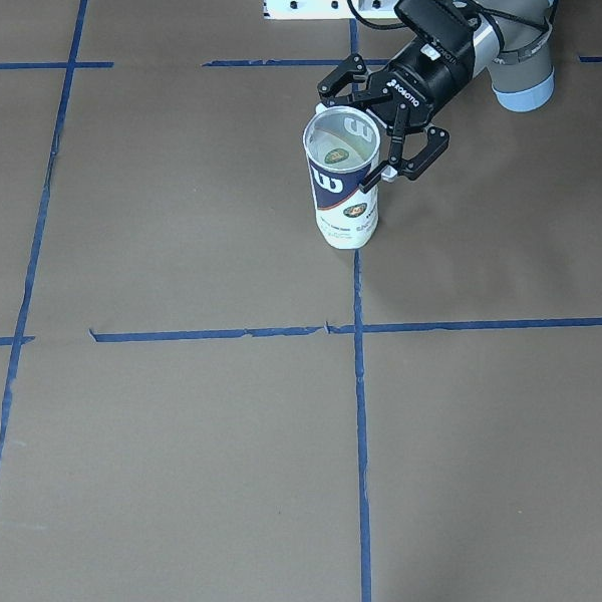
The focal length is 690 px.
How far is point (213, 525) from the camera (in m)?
0.74
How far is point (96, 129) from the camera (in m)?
0.93
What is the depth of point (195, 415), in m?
0.79
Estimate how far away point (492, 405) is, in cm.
80.7
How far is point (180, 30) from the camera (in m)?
1.01
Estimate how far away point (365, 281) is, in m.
0.85
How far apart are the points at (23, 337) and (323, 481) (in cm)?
39.1
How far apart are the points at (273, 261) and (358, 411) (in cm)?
21.6
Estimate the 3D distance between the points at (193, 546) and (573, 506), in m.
0.41
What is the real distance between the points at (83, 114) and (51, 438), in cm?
42.9
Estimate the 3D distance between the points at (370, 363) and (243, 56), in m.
0.49
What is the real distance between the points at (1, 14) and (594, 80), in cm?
86.4
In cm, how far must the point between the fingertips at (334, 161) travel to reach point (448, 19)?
18.3
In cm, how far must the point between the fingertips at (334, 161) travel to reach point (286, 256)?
19.5
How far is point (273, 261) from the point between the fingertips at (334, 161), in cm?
19.9
